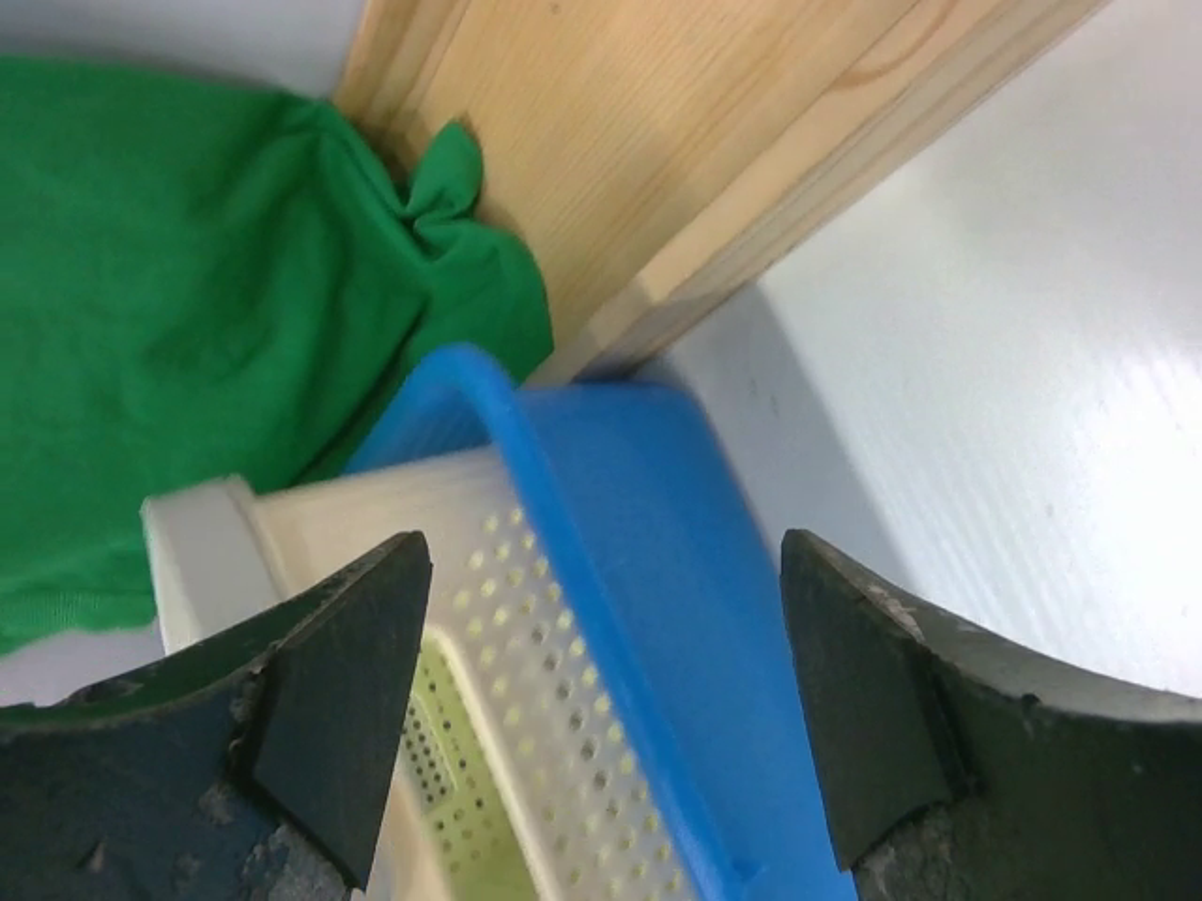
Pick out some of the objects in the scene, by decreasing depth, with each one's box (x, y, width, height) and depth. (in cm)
- green cloth: [0, 58, 550, 595], 36.8 cm
- wooden box: [336, 0, 765, 381], 32.4 cm
- blue plastic bin: [349, 347, 506, 554], 27.4 cm
- white perforated plastic basket: [227, 449, 468, 452], 22.3 cm

